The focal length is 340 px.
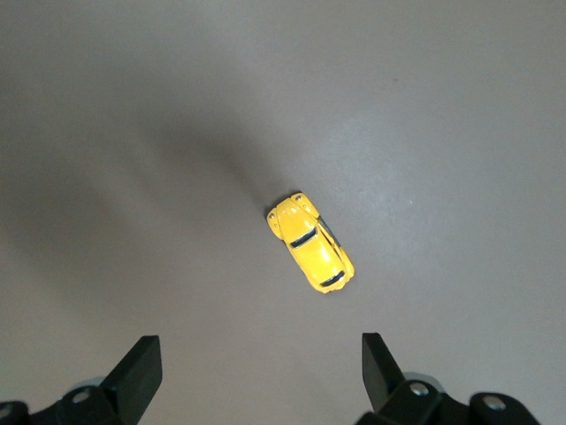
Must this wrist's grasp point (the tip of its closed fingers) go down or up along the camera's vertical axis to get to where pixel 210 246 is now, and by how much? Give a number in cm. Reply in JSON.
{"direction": "up", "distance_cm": 2.7}

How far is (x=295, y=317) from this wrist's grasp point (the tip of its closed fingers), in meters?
0.200

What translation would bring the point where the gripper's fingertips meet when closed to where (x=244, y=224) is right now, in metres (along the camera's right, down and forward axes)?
(-0.030, -0.049, 0.178)

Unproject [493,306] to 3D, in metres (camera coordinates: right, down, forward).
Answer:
(0.214, 0.095, 0.347)

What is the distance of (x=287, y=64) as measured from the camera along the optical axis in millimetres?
312

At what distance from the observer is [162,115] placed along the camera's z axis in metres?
0.323

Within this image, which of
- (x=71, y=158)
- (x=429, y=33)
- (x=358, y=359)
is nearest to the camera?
(x=429, y=33)

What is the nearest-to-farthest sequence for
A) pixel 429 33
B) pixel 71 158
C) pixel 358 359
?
pixel 429 33 < pixel 71 158 < pixel 358 359

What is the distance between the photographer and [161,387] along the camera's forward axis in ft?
1.229

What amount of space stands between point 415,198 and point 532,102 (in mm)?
135

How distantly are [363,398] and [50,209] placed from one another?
1.258 feet

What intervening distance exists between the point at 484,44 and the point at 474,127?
7.2 centimetres

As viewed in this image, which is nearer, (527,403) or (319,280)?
(319,280)

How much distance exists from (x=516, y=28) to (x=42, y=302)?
53.1 cm

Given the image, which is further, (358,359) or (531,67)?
(358,359)

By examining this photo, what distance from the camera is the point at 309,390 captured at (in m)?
0.371

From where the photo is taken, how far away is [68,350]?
0.369m

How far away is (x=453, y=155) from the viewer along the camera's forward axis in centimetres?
32.1

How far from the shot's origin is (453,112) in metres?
0.314

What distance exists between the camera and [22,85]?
320 mm

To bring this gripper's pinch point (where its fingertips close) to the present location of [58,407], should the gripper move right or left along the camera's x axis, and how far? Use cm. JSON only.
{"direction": "left", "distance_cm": 5.5}

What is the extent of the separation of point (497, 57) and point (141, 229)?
0.371 m

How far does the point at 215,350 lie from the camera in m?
0.366

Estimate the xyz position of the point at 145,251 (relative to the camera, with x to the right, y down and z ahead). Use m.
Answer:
(-0.142, 0.038, 0.347)

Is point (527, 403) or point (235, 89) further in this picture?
point (527, 403)

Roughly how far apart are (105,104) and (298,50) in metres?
0.188

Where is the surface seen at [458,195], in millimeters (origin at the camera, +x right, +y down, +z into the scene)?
(167, -18, 328)
